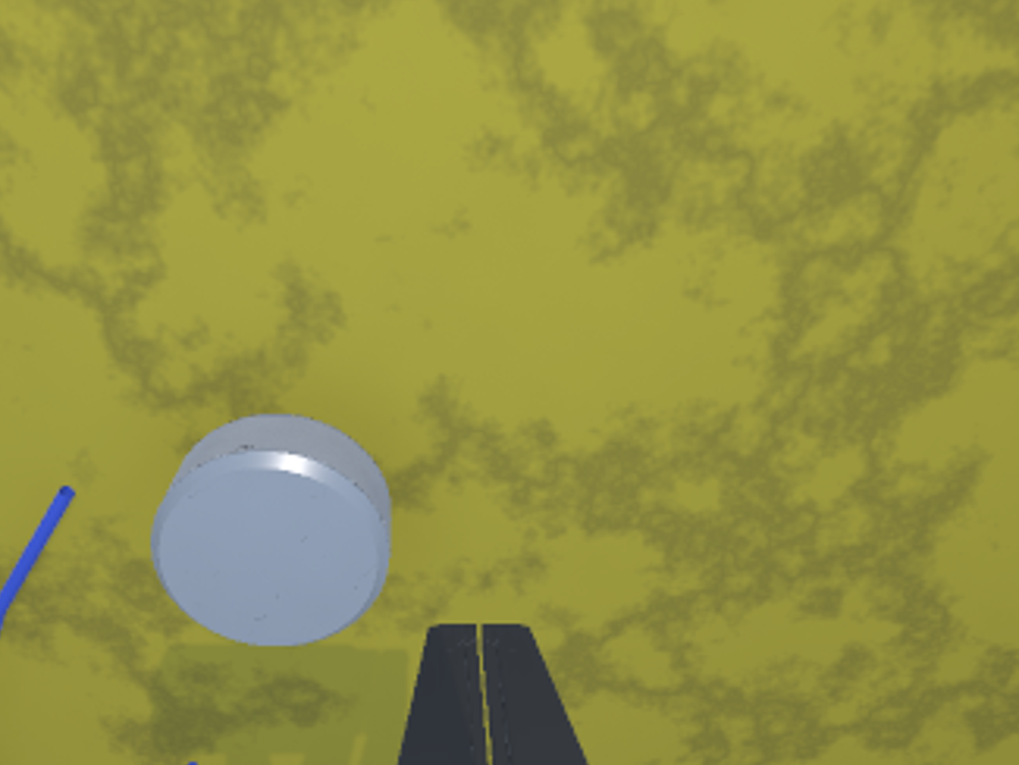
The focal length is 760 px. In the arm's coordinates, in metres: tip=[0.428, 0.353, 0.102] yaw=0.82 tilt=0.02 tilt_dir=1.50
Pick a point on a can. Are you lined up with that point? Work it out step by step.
Can: at (274, 531)
Going straight down, the gripper lands at: (448, 360)
Gap right in the image ≈ -0.062 m
Gap up in the image ≈ -0.048 m
Image right, in the arm's axes = (cos(yaw), sin(yaw)) = (cos(0.82), sin(0.82)) = (0.682, 0.731)
Image up, in the arm's axes = (-sin(yaw), cos(yaw)) = (-0.731, 0.682)
Move = gap right · image right + gap up · image up = -0.062 · (0.682, 0.731) + (-0.048) · (-0.731, 0.682) = (-0.007, -0.078) m
Target = tip + move = (0.428, 0.353) + (-0.007, -0.078) = (0.421, 0.275) m
Length of the move = √((-0.007)² + (-0.078)²) = 0.078 m
Lined up (within 0.02 m)? 0.078 ≥ 0.02, so no
